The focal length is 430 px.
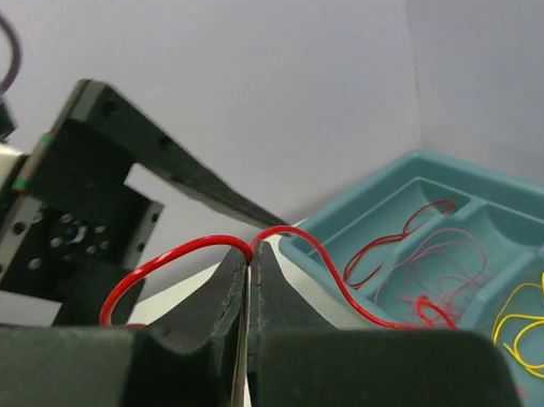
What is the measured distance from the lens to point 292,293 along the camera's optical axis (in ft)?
0.32

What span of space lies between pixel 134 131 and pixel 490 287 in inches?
16.27

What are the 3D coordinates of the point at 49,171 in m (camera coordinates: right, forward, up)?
(-0.100, 0.189, 0.015)

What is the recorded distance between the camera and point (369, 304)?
46.7 centimetres

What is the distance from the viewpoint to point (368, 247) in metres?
0.65

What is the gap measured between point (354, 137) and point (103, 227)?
2.001 ft

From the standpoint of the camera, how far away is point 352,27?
0.68 meters

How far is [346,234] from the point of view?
25.69 inches

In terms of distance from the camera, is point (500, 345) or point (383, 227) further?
point (383, 227)

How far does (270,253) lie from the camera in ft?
0.41

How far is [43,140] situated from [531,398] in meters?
0.48

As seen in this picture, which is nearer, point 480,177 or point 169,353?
point 169,353

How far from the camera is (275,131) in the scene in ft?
2.32

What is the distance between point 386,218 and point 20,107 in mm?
548

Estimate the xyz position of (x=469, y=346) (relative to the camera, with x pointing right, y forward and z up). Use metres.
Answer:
(0.015, 0.033, -0.011)

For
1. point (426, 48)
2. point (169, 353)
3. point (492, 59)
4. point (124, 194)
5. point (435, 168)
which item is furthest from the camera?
point (426, 48)

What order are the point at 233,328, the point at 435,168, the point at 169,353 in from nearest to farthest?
the point at 169,353
the point at 233,328
the point at 435,168

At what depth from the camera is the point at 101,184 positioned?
215mm

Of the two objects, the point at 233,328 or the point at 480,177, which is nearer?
the point at 233,328

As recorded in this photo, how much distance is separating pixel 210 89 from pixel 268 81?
0.309 feet

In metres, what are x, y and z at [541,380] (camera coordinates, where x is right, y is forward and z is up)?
(0.271, 0.429, -0.179)

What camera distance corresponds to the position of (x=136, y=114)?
0.666 feet

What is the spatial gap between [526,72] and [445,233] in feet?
0.77
